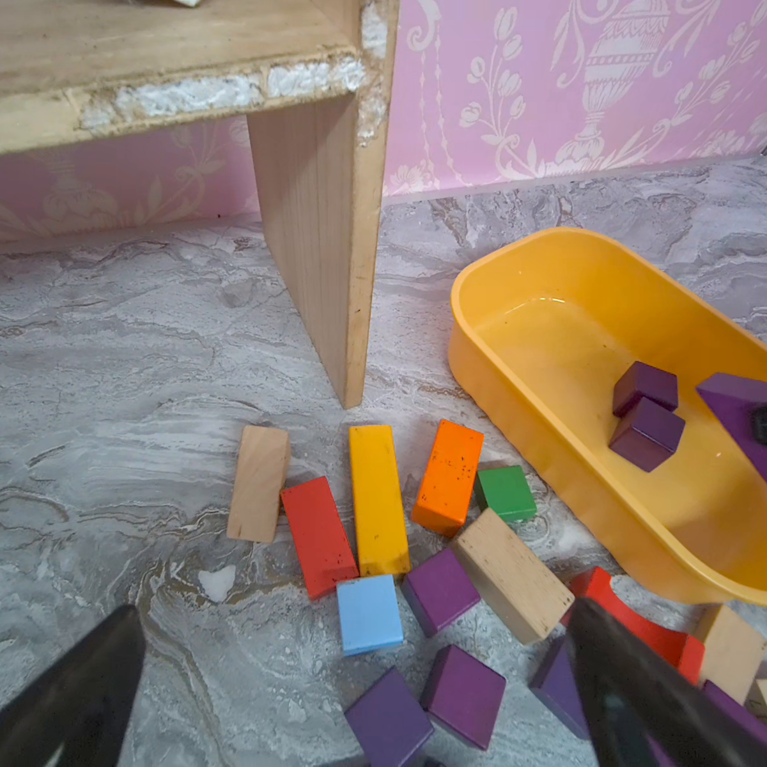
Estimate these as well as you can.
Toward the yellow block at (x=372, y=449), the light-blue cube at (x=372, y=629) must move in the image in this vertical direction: up.
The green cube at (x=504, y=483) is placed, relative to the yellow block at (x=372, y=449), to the right in this shot.
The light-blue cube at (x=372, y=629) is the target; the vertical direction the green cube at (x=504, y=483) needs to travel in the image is down.
